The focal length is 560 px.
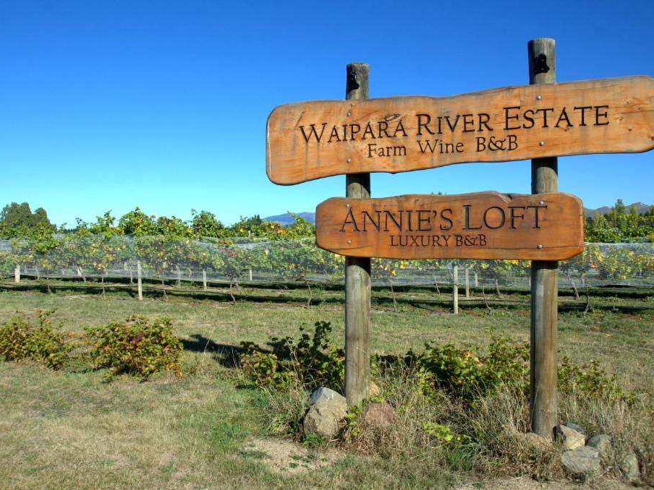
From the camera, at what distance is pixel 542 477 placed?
145 inches

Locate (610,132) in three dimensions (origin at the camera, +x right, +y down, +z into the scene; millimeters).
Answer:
(1981, -787, 3861)

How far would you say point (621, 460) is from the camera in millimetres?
3709

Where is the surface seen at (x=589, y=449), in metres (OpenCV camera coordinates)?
(1.79, 1.39, 3.75)

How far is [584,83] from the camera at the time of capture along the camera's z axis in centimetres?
393

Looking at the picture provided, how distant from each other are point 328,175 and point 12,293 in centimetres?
1839

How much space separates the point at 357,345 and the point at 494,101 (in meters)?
2.22

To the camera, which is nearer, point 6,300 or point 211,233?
point 6,300

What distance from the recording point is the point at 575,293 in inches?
612

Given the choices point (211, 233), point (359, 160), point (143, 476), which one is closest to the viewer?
point (143, 476)

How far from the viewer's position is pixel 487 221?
4176 mm

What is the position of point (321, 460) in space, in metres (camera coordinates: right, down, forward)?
(-0.04, 1.56, 4.04)

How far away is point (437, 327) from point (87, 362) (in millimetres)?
6674

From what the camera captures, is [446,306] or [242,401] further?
[446,306]

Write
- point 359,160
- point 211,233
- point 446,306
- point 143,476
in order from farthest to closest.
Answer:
1. point 211,233
2. point 446,306
3. point 359,160
4. point 143,476

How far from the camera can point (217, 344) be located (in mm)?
8785

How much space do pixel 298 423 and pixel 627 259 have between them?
42.7 feet

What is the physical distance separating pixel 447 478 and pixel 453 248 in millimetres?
1638

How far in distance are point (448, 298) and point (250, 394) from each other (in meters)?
11.5

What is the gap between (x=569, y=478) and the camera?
3.66 meters

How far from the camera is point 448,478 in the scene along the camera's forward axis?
3.69 m

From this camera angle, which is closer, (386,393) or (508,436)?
(508,436)

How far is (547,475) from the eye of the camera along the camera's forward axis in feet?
12.0
